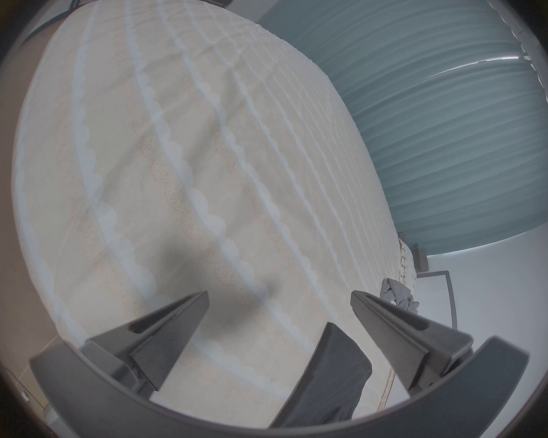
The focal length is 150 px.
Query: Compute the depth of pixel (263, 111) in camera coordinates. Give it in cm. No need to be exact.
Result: Its depth is about 23 cm.
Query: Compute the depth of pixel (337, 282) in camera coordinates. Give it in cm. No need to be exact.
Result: Its depth is about 27 cm.
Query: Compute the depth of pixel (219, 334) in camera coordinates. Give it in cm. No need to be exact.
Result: Its depth is about 12 cm.
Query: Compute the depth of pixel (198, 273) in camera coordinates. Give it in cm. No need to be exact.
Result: Its depth is about 12 cm.
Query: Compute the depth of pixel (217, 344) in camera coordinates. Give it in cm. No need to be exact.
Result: Its depth is about 11 cm.
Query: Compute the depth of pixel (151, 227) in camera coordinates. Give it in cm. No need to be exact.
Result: Its depth is about 10 cm.
